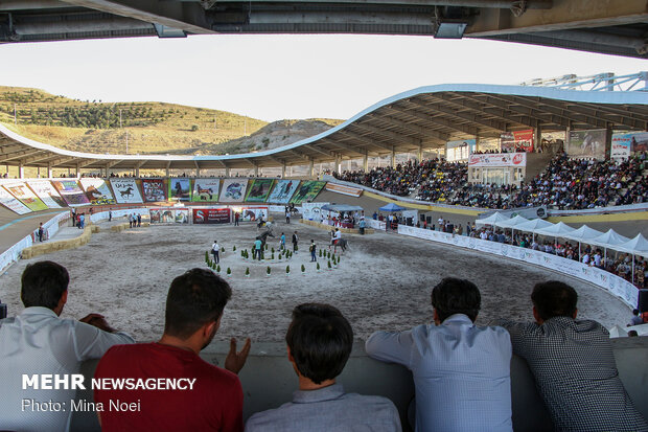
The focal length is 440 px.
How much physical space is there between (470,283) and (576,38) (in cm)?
859

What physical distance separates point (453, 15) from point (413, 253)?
17473 millimetres

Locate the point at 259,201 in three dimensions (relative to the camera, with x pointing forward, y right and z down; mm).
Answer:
(59219, -8655, -1970)

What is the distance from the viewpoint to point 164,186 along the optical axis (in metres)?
58.2

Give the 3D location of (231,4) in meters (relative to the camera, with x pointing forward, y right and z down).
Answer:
(8.36, -1.76, -4.01)

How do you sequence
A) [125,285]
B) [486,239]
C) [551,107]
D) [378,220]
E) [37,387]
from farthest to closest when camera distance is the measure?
[378,220] > [551,107] > [486,239] > [125,285] > [37,387]

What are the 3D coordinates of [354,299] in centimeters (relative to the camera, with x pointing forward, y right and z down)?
(1525, 107, 290)

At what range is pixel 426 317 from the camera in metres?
13.2

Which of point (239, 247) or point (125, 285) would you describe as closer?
point (125, 285)

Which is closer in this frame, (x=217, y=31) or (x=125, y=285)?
(x=217, y=31)

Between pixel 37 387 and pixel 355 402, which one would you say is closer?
pixel 355 402

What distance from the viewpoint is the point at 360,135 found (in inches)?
2071

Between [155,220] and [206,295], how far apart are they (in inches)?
1583

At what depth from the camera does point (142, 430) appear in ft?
6.54

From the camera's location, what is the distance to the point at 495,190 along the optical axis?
35.3 m

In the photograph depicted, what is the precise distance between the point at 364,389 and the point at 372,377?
0.10 meters

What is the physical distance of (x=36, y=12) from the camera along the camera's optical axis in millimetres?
8211

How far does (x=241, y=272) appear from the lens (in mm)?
19656

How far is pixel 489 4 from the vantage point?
7.50m

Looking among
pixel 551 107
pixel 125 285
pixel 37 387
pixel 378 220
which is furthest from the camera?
pixel 378 220

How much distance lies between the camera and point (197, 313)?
222 cm

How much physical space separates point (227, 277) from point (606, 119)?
3035cm

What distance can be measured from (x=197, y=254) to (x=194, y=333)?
22670mm
